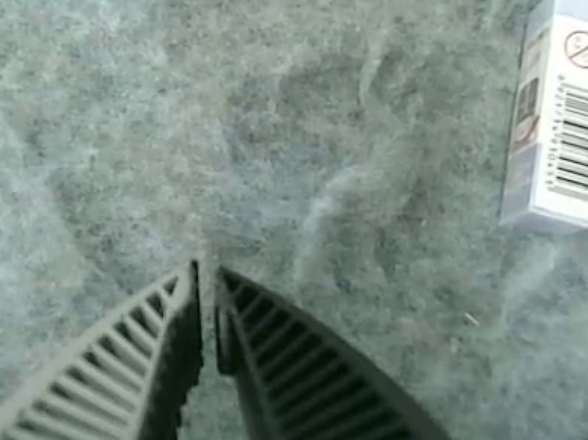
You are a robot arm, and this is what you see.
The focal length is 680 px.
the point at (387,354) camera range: 15.2 cm
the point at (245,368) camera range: 10.8 cm
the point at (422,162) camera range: 16.4 cm
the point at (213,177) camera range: 15.5 cm
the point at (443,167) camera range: 16.4 cm
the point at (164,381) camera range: 10.3 cm
